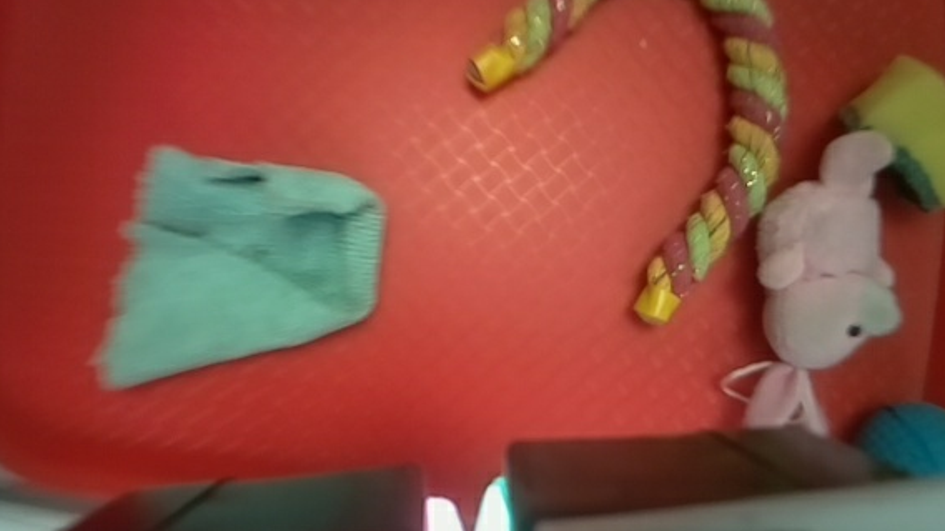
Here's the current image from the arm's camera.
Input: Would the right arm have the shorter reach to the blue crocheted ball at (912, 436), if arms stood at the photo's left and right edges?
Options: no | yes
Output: yes
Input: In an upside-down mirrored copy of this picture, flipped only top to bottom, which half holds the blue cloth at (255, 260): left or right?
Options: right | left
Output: left
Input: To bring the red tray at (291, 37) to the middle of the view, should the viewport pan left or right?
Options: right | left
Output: left
